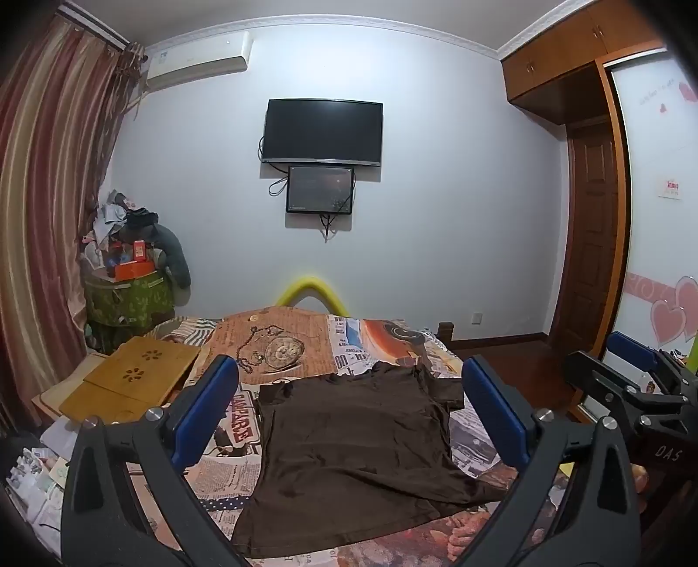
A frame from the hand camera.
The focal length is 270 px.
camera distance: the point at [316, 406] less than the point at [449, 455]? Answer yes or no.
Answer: no
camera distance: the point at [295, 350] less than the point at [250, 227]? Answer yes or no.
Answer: yes
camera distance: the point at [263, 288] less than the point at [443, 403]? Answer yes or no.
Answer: no
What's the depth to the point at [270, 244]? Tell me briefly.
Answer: Approximately 163.1 cm.
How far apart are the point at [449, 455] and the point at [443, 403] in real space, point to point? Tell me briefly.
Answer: 14.1 cm or so.
